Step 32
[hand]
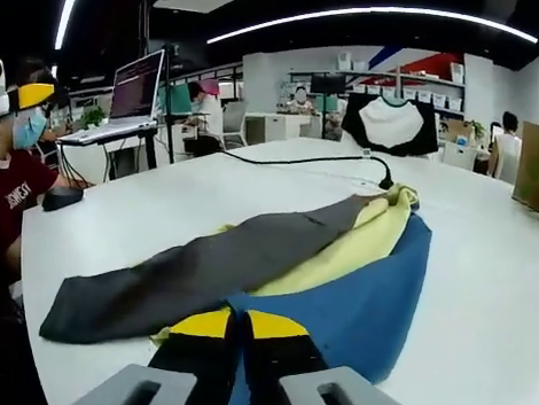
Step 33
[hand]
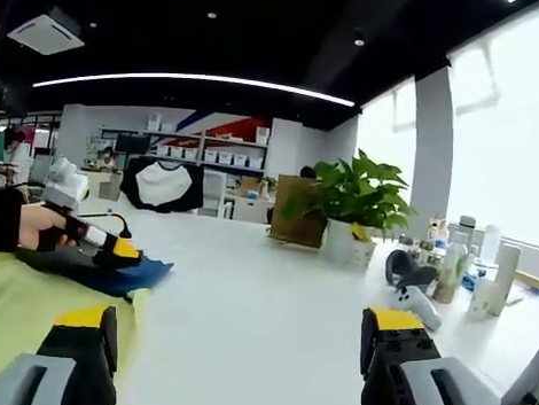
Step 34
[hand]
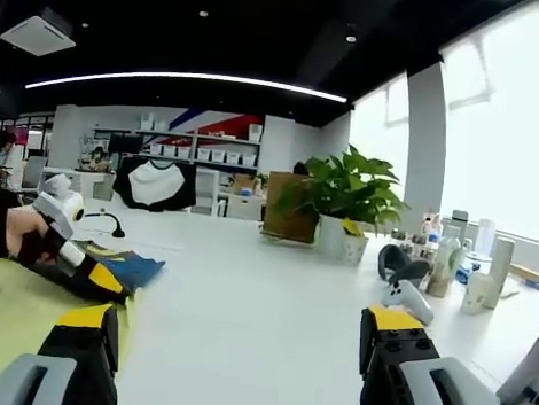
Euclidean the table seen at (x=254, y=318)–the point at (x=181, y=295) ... 127 mm.
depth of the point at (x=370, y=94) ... 3445 mm.
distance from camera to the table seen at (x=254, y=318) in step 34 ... 336 mm.
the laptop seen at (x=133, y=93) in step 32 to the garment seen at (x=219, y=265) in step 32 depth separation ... 474 mm.
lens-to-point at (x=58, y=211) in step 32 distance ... 328 mm.
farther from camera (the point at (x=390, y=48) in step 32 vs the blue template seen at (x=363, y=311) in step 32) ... The point at (x=390, y=48) in step 32.
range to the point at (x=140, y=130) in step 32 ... 636 mm.
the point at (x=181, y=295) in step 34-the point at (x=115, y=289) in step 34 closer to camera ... The point at (x=115, y=289) in step 34.
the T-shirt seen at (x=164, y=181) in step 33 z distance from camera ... 1215 mm.
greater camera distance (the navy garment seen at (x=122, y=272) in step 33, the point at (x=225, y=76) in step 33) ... The point at (x=225, y=76) in step 33.
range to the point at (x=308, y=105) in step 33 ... 4957 mm.
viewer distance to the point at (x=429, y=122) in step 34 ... 2127 mm.
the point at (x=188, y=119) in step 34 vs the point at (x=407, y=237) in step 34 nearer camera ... The point at (x=407, y=237) in step 34.
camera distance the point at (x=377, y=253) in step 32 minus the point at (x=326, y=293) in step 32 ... 57 mm.
